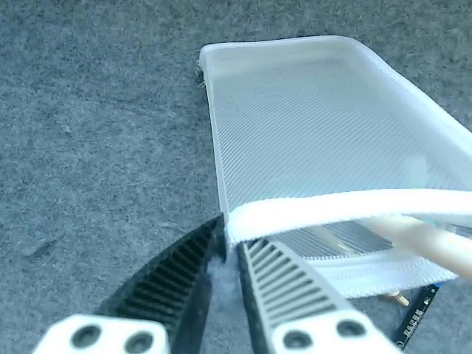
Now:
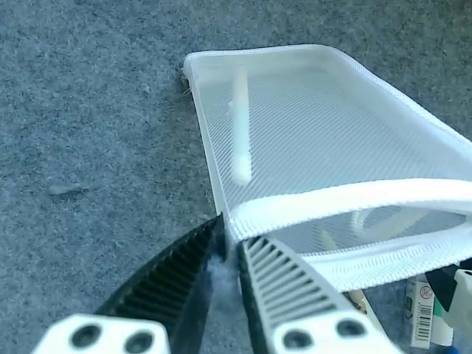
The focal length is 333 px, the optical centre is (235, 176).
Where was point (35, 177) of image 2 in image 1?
[6, 247]
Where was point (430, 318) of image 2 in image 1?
hidden
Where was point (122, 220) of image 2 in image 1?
[95, 255]
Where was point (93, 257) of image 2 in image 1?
[85, 297]
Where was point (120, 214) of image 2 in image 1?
[92, 251]
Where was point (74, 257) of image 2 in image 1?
[69, 302]
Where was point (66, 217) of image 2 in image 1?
[48, 271]
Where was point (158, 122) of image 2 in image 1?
[90, 155]
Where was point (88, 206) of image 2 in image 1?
[62, 255]
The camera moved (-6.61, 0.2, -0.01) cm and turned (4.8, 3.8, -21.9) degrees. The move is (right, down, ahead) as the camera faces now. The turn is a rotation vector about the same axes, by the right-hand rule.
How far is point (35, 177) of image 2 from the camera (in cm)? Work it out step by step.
Match in image 1: (6, 247)
Lens distortion: small
Corrected for the turn = (6, 247) rotated by (-4.8, -3.8, 21.9) degrees = (-47, 179)
Shift in x = -47 - 35 = -82 px
Pixels from centre = -47 - 235 = -282 px
Depth = (focal length * move right - pixels from centre * move ahead) / shift = (333 * (-6.61) - (-282) * (-0.01)) / (-82) = (-2201.13 - 2.82) / (-82) = -2203.95 / (-82) = 26.9 cm
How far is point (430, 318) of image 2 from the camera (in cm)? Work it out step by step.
Match in image 1: hidden, so can't triangulate
Estimated depth: about 26.1 cm
